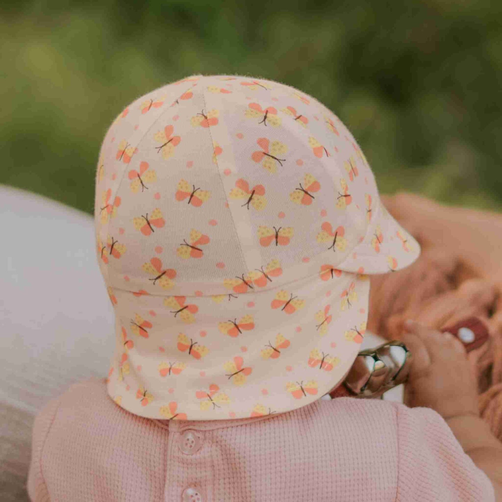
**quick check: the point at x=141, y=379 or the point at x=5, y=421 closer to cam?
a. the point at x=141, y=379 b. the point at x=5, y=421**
a

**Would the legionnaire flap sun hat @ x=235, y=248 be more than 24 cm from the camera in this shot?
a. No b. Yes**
b

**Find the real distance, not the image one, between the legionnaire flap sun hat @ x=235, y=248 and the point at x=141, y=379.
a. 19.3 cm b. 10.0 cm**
b

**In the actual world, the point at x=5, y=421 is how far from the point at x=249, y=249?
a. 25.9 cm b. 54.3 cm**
a

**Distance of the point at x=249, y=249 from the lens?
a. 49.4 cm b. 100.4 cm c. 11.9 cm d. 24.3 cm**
a

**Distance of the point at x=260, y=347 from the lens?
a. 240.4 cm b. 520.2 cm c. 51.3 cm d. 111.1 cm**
c

